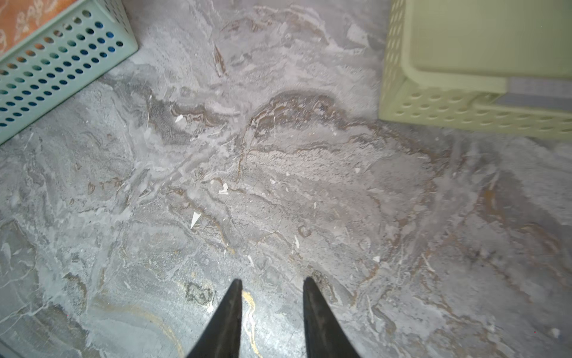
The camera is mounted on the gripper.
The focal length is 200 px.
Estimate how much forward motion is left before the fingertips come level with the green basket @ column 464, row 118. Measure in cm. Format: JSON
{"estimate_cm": 12.3}

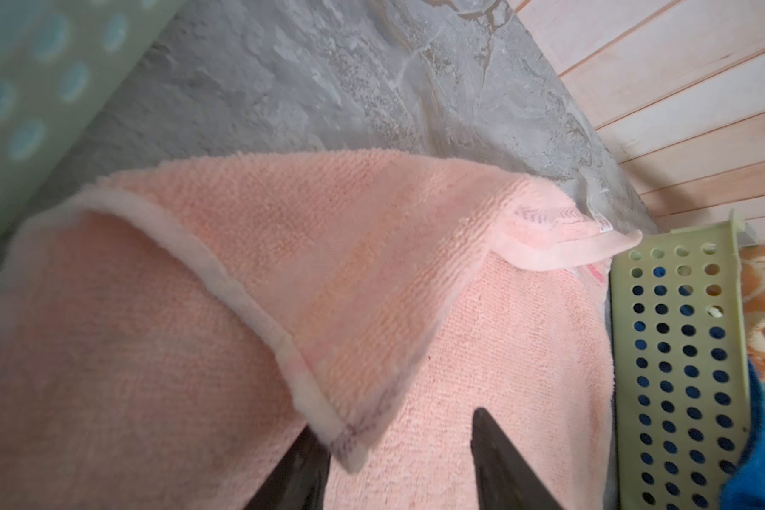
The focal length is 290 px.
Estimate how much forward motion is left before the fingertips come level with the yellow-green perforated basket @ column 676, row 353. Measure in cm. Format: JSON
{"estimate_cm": 11.3}

